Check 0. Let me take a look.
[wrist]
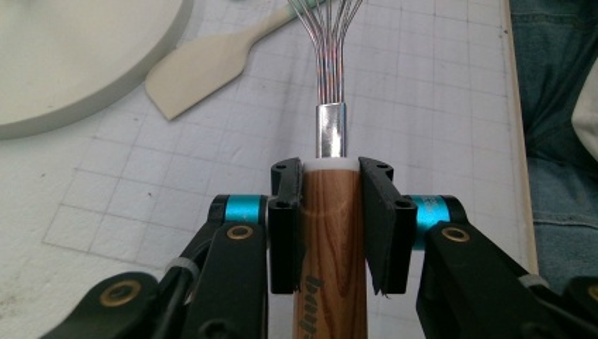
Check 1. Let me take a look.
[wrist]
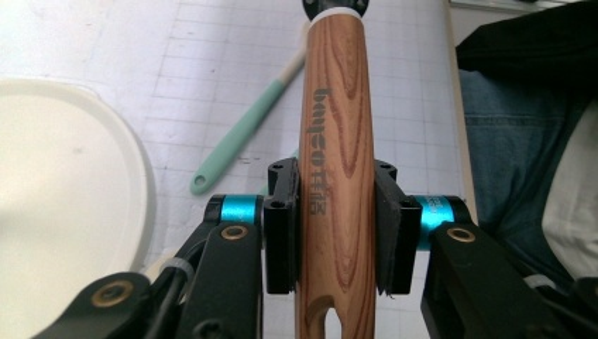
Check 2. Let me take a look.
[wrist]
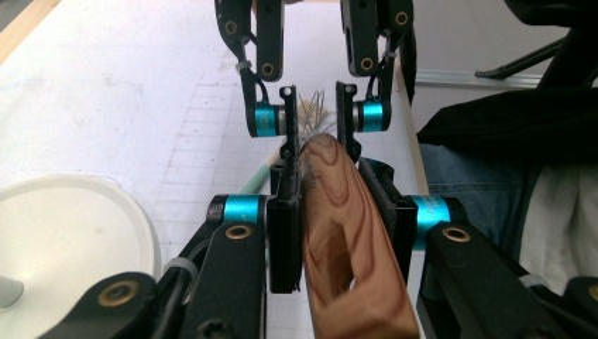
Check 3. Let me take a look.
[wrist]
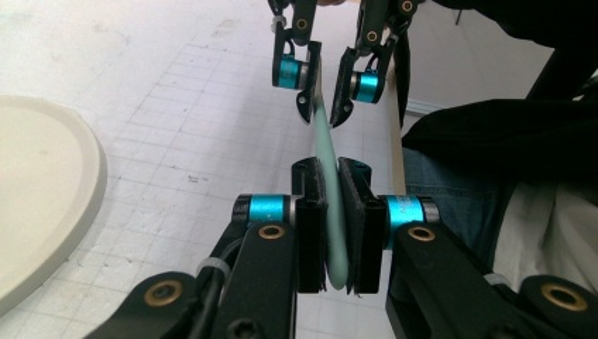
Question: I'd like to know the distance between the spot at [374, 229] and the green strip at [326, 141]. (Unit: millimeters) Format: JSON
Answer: {"result_mm": 59}

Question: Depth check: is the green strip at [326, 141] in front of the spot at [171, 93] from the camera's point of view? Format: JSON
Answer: {"result": true}

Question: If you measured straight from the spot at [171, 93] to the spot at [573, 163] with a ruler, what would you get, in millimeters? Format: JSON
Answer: {"result_mm": 406}

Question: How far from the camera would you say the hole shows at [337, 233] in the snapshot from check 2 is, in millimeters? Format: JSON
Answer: {"result_mm": 76}

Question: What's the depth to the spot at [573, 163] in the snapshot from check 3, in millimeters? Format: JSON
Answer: {"result_mm": 301}

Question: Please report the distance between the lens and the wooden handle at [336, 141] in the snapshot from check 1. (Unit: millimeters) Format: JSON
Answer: {"result_mm": 94}

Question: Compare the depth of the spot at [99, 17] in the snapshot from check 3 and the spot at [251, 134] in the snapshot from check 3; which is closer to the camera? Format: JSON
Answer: {"result": "spot at [251, 134] in the snapshot from check 3"}

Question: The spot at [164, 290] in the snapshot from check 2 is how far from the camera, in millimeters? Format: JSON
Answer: {"result_mm": 61}

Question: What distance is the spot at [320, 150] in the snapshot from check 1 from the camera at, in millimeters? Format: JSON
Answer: {"result_mm": 94}

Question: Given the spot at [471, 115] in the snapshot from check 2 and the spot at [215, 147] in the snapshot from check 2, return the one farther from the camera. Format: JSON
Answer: {"result": "spot at [471, 115] in the snapshot from check 2"}

